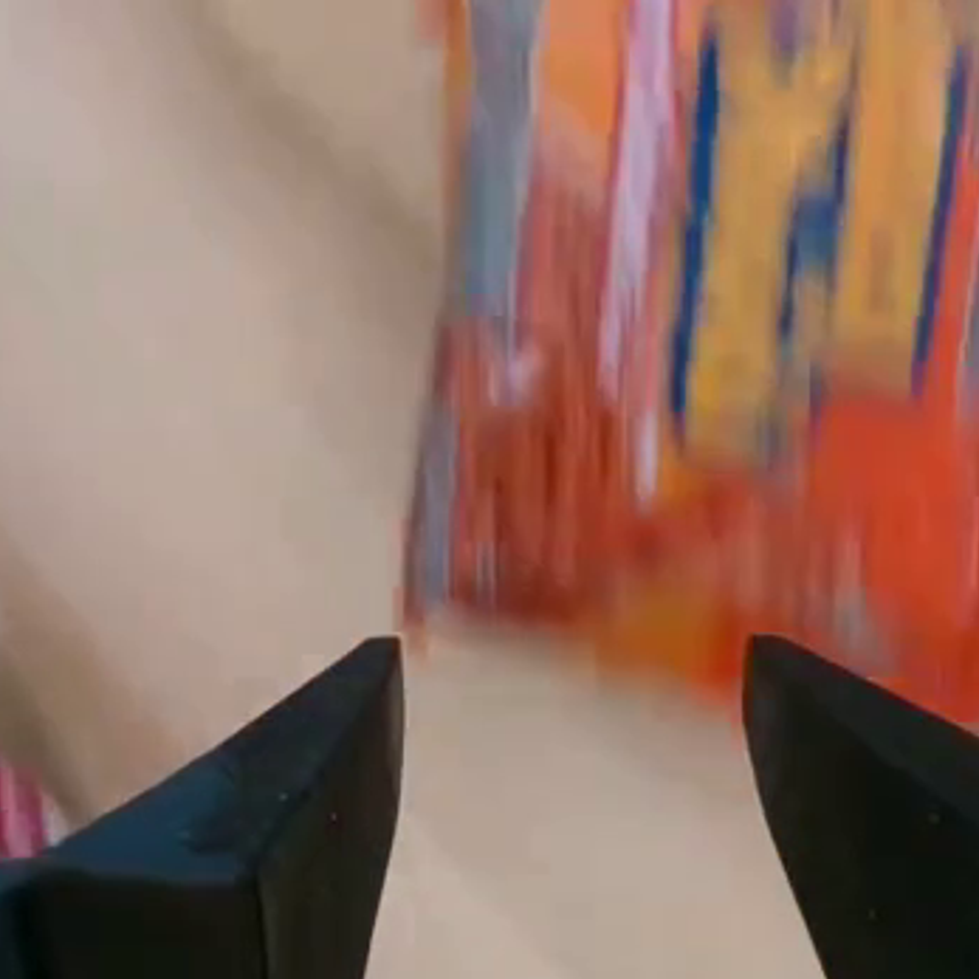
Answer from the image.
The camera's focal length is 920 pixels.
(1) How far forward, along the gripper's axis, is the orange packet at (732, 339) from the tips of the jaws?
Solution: About 6 cm
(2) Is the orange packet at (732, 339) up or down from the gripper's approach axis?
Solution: Up
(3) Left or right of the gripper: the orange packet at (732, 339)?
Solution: Right
